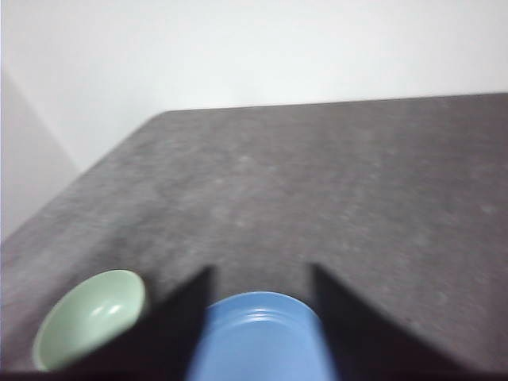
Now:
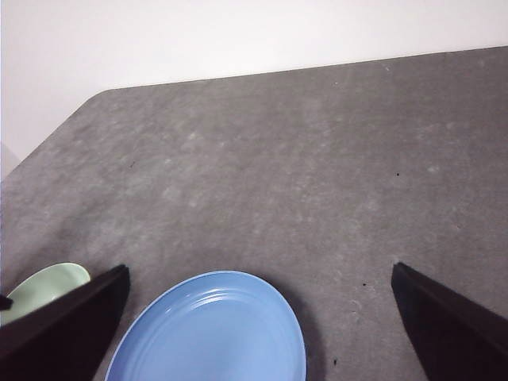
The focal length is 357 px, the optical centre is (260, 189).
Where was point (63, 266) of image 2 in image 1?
[118, 273]
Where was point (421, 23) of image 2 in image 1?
[481, 63]
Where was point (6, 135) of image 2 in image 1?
[71, 146]
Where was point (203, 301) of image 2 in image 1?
[245, 319]
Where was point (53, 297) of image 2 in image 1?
[106, 301]
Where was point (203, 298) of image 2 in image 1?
[246, 316]
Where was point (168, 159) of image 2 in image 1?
[220, 179]
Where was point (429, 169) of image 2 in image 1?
[483, 209]
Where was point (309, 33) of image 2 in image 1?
[365, 68]
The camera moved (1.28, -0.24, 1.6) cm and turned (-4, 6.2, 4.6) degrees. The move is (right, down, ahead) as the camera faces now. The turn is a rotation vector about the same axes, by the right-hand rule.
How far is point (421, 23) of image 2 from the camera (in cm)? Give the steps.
In image 1: (481, 63)
Lens distortion: small
With the camera's turn undone = (481, 63) rotated by (4, -6.2, -4.6) degrees = (425, 27)
Shift in x = 425 − 421 = 4 px, too small to triangulate
Depth ≈ 58.4 cm
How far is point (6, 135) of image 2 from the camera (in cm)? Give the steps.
In image 1: (71, 146)
Lens distortion: small
With the camera's turn undone = (71, 146) rotated by (4, -6.2, -4.6) degrees = (12, 135)
Shift in x = 12 − 6 = 6 px, too small to triangulate
Depth ≈ 131.5 cm
